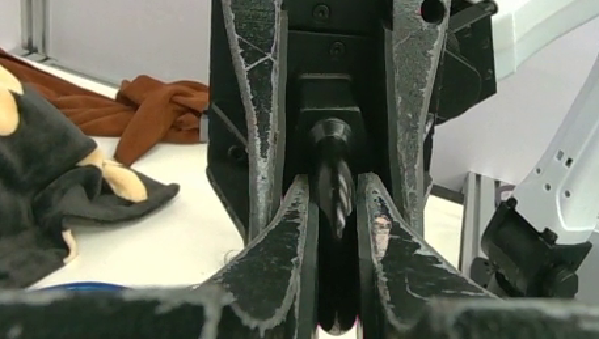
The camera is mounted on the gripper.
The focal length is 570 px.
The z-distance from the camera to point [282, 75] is 146 millimeters.
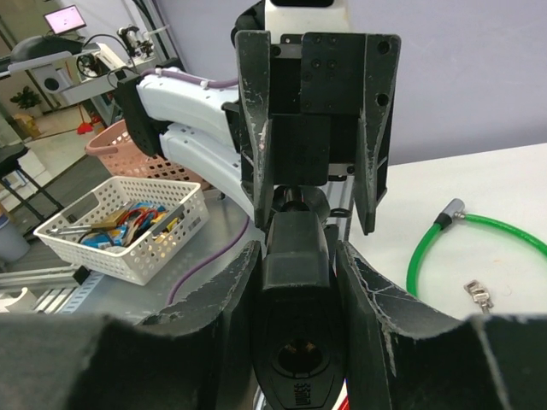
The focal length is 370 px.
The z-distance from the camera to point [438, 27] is 585 millimeters.
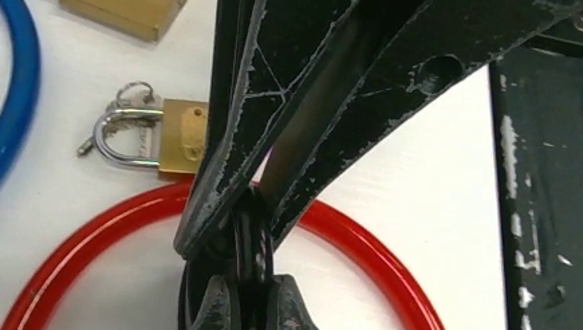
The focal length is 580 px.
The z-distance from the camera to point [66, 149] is 236 millimeters.
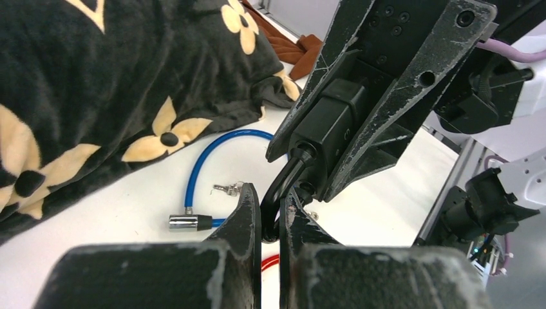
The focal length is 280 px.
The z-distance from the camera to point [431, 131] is 717 millimeters.
